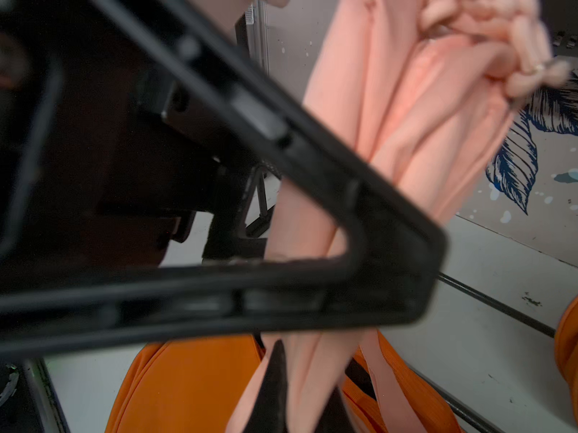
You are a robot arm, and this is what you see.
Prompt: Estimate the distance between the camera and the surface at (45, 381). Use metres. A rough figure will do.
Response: 0.34 m

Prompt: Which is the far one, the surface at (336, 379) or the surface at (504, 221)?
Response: the surface at (504, 221)

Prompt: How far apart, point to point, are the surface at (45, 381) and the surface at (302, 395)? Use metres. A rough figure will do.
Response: 0.46 m

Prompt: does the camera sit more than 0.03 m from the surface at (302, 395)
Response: yes

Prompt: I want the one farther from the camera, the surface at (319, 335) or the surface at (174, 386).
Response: the surface at (174, 386)

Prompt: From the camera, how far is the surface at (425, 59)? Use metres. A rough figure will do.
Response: 0.06 m

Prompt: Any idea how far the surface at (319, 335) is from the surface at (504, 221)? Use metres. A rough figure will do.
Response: 0.68 m

